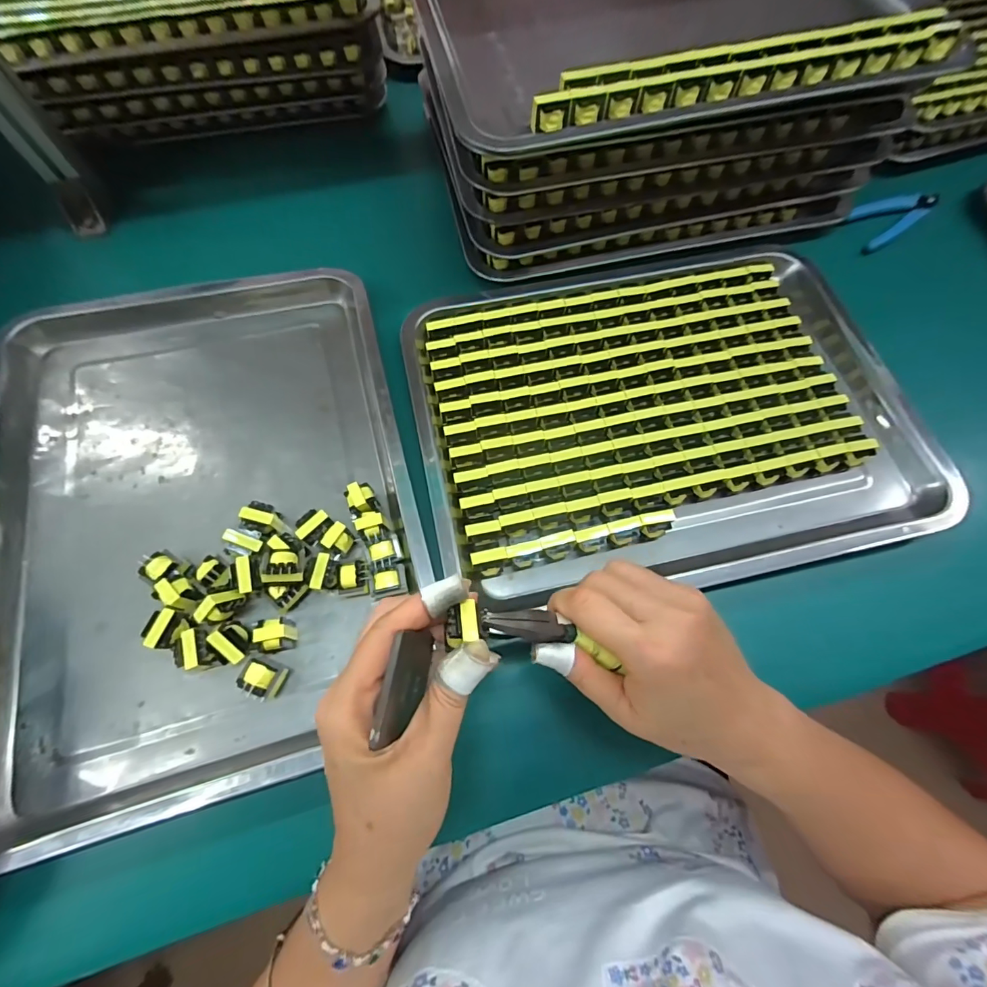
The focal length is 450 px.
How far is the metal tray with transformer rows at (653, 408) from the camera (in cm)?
36.1
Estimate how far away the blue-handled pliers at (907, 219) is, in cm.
45.0
